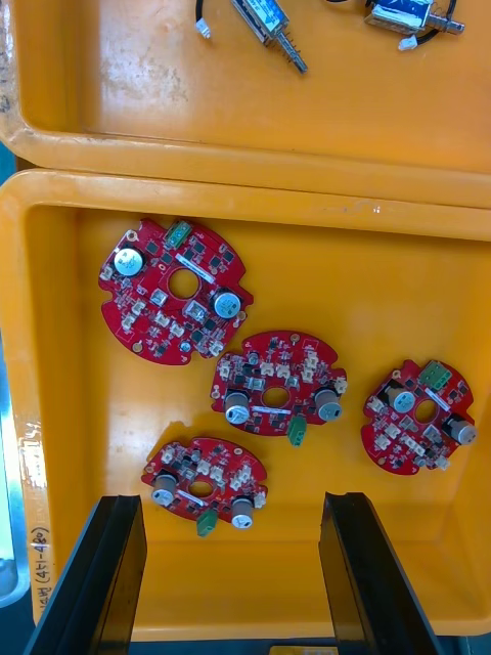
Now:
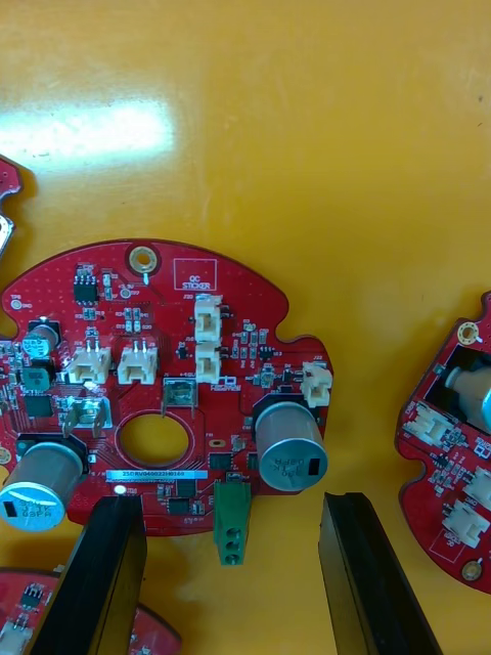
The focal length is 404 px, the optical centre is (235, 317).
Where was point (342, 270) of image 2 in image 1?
[356, 344]
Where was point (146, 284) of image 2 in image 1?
[293, 345]
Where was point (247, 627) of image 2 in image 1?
[286, 479]
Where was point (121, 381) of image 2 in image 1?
[278, 376]
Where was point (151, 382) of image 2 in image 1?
[288, 377]
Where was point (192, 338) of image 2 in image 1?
[303, 364]
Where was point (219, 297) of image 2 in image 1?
[316, 352]
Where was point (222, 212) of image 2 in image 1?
[318, 319]
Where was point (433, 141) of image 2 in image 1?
[396, 306]
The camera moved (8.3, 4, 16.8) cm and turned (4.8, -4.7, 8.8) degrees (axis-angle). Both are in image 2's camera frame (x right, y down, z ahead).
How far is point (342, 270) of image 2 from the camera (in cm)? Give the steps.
Match in image 1: (356, 344)
Lens distortion: small
With the camera's turn undone = (356, 344) rotated by (-4.8, 4.7, -8.8) degrees = (400, 357)
Shift in y = 357 - 270 = 87 px
Pixels from centre = 357 - 317 = 40 px
Depth = (focal length * move down - pixels from centre * move ahead) / shift = (404 * 4 - 40 * 16.8) / 87 = (1616 - 672) / 87 = 944 / 87 = 10.9 cm
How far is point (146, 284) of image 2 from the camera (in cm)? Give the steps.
Match in image 1: (293, 345)
Lens distortion: small
With the camera's turn undone = (293, 345) rotated by (-4.8, 4.7, -8.8) degrees = (334, 368)
Shift in x = 334 - 146 = 188 px
Pixels from centre = 334 - 235 = 99 px
Depth = (focal length * move right - pixels from centre * move ahead) / shift = (404 * 8.3 - 99 * 16.8) / 188 = (3353.2 - 1663.2) / 188 = 1690 / 188 = 9.0 cm
